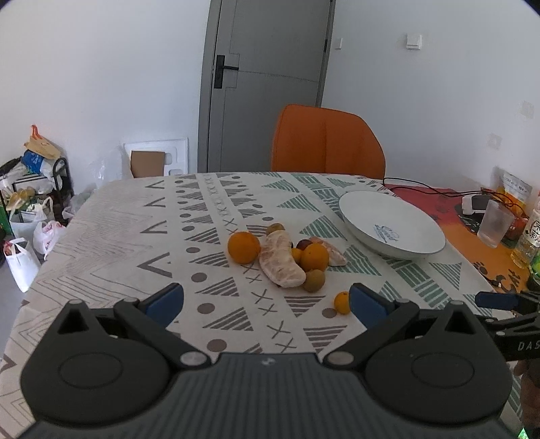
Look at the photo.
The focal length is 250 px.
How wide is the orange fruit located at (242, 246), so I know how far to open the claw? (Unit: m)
Looks like 0.040 meters.

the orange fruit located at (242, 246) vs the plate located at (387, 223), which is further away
The plate is deeper.

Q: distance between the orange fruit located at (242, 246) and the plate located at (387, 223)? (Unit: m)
Best guess: 0.294 meters.

